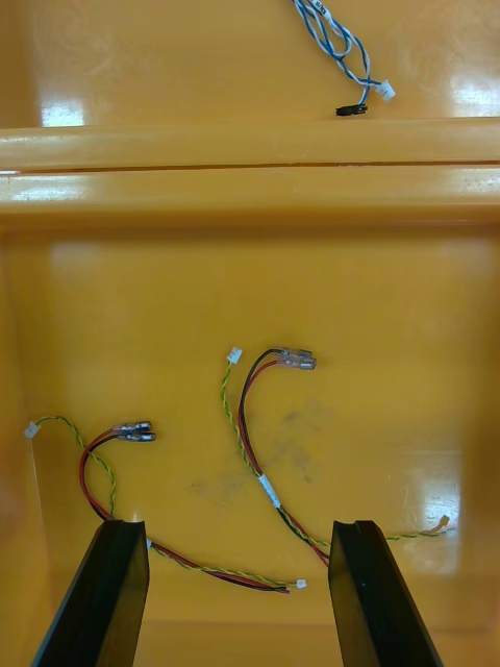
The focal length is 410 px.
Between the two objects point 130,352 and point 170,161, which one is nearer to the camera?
point 170,161

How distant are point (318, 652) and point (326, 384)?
184 mm

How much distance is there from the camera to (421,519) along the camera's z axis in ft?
0.847

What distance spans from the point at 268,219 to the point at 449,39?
128 mm

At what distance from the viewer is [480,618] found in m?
0.274

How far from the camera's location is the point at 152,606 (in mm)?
279

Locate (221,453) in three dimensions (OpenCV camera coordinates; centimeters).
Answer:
(-1.2, 7.4, 25.1)

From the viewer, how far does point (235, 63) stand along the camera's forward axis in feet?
0.666

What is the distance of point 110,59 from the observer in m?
0.204

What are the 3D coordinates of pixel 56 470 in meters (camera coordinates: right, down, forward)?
(-0.116, 0.087, 0.258)

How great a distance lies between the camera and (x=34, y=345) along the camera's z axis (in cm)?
24.0

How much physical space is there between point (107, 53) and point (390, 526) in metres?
0.314

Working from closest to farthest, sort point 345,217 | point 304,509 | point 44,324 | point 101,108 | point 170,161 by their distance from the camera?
point 170,161 → point 345,217 → point 101,108 → point 44,324 → point 304,509

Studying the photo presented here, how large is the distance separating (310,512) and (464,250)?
17.9 centimetres

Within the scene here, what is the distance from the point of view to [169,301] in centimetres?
23.1

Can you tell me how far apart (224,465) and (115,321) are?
109mm

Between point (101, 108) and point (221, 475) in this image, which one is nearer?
point (101, 108)

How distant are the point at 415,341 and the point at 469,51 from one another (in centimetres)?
14.7

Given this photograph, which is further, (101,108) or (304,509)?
(304,509)

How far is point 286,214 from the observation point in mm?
165

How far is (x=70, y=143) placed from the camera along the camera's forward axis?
0.153 meters

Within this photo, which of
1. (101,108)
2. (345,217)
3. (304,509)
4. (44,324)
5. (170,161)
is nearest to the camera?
(170,161)

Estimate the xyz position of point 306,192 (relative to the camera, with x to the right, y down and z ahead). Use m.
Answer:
(0.025, -0.053, 0.155)
